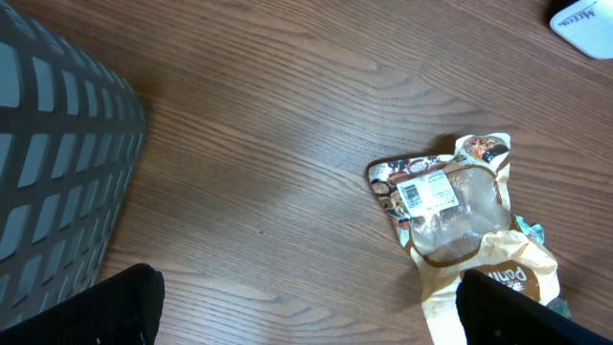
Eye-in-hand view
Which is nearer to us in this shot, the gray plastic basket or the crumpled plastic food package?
Pretty sure it's the gray plastic basket.

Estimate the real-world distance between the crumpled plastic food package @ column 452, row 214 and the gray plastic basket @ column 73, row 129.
I'd say 329 millimeters.

